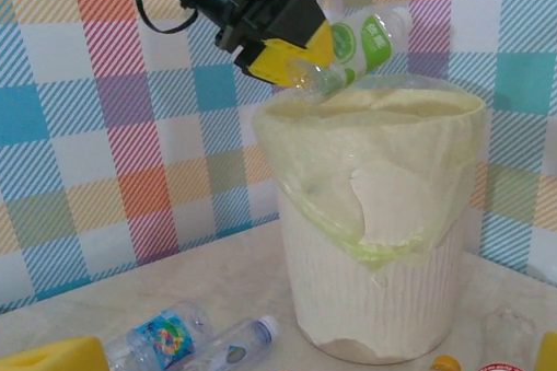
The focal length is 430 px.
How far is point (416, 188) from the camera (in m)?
0.407
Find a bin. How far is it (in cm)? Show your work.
Position in the image: (384, 258)
Edges: (283, 242), (468, 202)
Span in pixels = sqrt((468 - 283)**2 + (242 - 202)**2) = 189 px
Real span ~ 21.6 cm
Depth = focal length * real span / span in pixels = 430 * 21.6 / 189 = 49.1 cm
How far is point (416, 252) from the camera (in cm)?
45.0
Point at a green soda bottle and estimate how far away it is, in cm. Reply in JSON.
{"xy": [359, 42], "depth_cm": 42.1}
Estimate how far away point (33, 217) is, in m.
0.714
